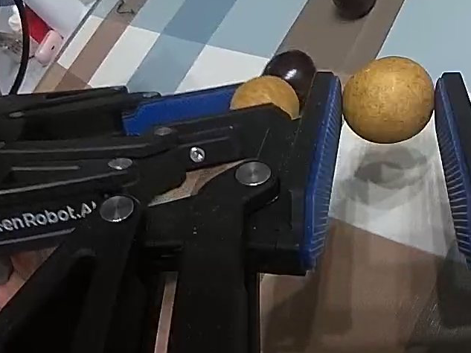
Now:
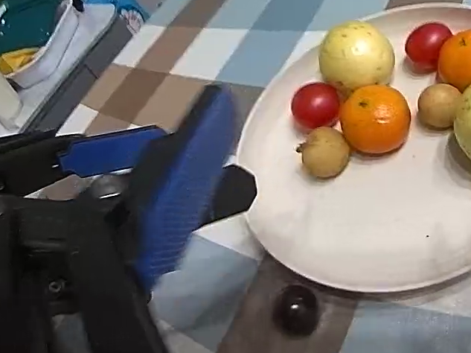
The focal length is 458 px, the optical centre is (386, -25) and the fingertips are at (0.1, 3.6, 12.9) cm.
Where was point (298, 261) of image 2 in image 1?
out of view
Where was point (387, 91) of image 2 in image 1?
out of view
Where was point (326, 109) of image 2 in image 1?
out of view
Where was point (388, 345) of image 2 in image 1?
[442, 4]
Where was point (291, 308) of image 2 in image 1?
out of view
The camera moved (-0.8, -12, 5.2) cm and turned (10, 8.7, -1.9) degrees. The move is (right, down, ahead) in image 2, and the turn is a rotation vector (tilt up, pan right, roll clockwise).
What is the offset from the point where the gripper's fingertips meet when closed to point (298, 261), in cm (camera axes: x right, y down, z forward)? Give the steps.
In image 1: out of view, so can't triangulate
Depth ~ 19.5 cm
Right of the camera ~ -4.4 cm
Down from the camera ~ 14.4 cm
Offset = (right, down, depth) - fingertips = (-4.4, 14.4, 19.5) - (0.1, 3.6, 12.9) = (-4.5, 10.8, 6.6) cm
Would closing now pinch that exact spot? no
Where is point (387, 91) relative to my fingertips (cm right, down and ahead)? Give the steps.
In image 1: out of view, so can't triangulate
Depth ~ 25.9 cm
Right of the camera = (x - centre x) * depth / focal length = (387 - 386) * 25.9 / 458 = 0.1 cm
Down from the camera = (y - centre y) * depth / focal length = (91 - (-25)) * 25.9 / 458 = 6.6 cm
Offset = (right, down, depth) - fingertips = (0.1, 6.6, 25.9) - (0.1, 3.6, 12.9) = (0.0, 3.0, 13.0) cm
Would closing now pinch that exact spot? no
